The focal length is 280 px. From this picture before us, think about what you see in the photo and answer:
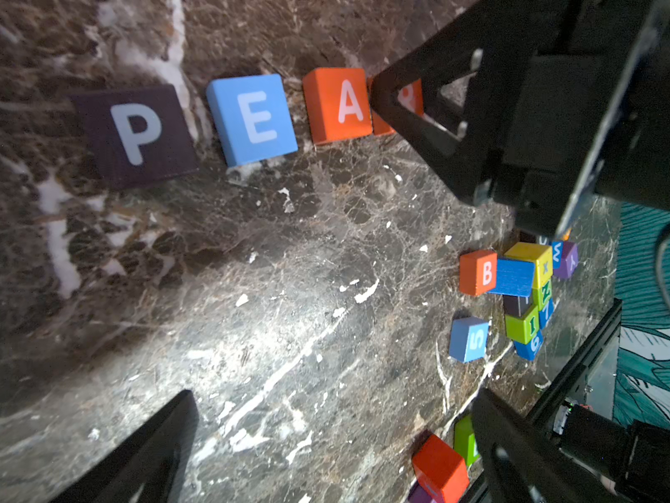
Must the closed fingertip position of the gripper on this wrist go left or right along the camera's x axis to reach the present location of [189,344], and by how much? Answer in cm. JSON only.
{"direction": "left", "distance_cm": 6.4}

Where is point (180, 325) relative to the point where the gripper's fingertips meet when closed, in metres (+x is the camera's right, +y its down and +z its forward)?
(-0.067, -0.018, 0.026)

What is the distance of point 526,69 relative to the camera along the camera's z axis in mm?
81

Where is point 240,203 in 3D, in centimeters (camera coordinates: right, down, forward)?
(-4.4, -2.1, 13.0)

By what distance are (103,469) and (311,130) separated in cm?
13.7

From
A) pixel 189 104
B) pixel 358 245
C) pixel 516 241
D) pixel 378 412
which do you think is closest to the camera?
pixel 189 104

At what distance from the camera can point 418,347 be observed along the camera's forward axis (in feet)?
0.717

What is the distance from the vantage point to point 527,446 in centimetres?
7.1

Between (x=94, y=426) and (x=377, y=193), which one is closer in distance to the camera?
(x=94, y=426)

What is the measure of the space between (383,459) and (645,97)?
0.767 feet

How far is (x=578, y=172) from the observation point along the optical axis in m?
0.073

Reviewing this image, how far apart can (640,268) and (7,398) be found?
813 mm

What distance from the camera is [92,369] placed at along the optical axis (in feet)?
0.354

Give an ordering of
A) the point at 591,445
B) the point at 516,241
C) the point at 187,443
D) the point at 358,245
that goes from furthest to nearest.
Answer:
the point at 591,445 → the point at 516,241 → the point at 358,245 → the point at 187,443

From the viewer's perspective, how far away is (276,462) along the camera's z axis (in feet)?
0.524

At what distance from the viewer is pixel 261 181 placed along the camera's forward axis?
13.4 cm

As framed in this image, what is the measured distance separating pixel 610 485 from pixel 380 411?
404 mm

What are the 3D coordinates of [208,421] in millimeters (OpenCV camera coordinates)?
(-60, 76, 136)

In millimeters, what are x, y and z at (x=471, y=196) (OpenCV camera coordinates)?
(51, -19, 105)

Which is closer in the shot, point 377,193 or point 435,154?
point 435,154

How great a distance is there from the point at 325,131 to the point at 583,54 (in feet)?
0.311

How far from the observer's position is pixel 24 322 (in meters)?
0.096

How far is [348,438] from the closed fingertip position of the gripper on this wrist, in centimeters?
11.4

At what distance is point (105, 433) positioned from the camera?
0.113m

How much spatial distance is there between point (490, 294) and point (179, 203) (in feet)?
0.889

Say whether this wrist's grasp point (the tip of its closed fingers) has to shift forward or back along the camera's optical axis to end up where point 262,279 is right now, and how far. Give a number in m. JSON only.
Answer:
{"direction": "forward", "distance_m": 0.045}
